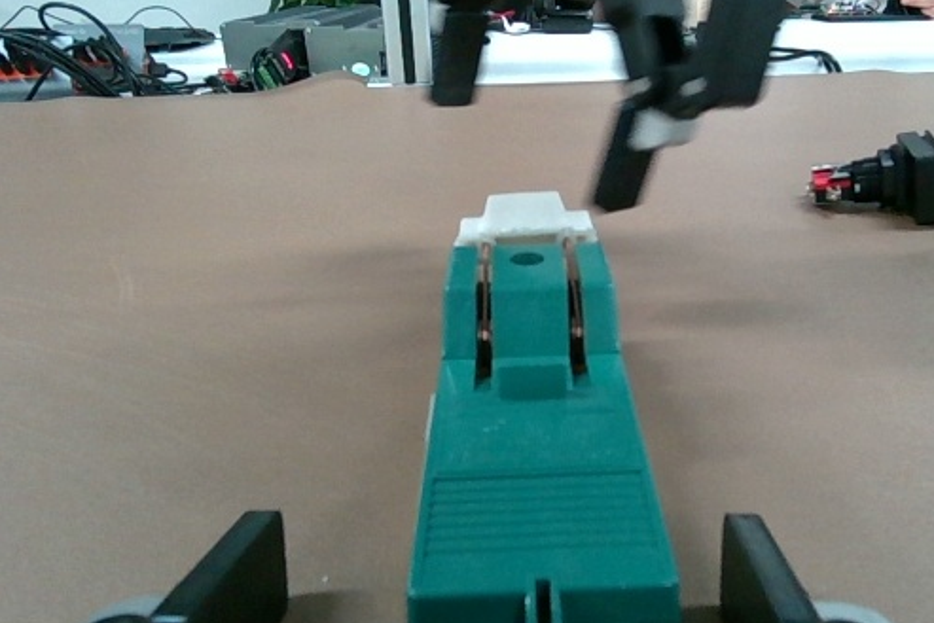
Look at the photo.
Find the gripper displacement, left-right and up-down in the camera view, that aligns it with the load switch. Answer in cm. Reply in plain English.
Lining the jaws up with the load switch requires a translation of 0.9 centimeters right and 2.9 centimeters up.
